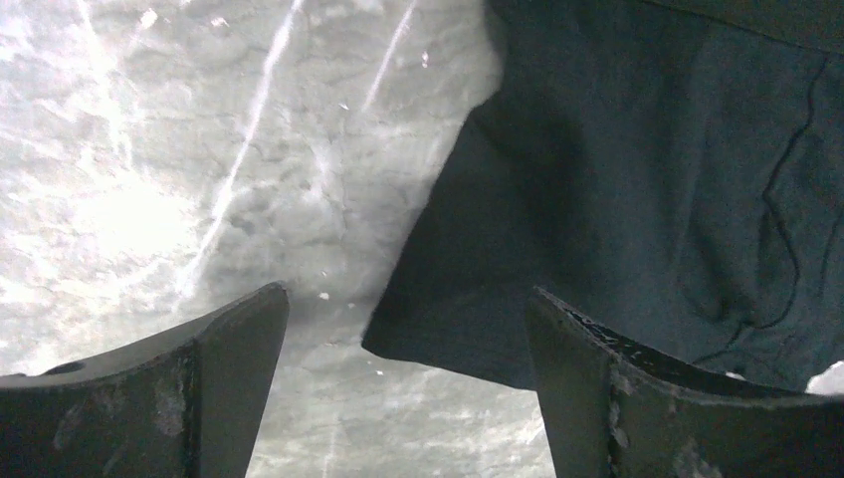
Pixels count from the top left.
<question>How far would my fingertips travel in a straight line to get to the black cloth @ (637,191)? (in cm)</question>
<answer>10.6</answer>
